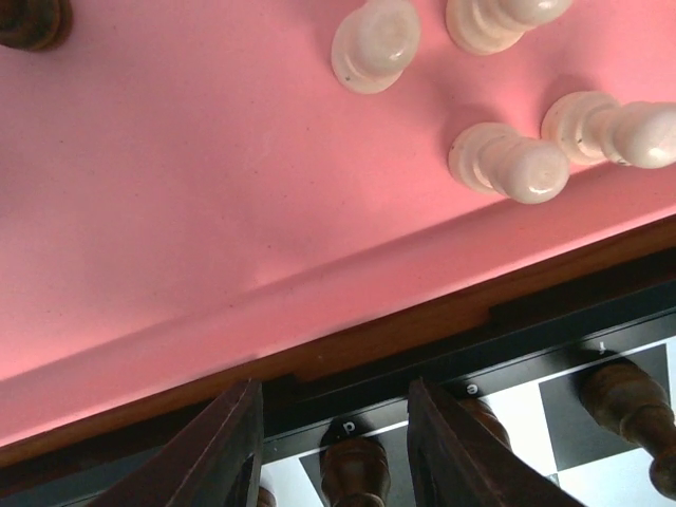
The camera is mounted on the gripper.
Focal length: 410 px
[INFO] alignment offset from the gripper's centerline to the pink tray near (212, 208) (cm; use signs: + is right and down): (-2.9, -4.1)
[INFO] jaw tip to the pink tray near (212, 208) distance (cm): 5.4
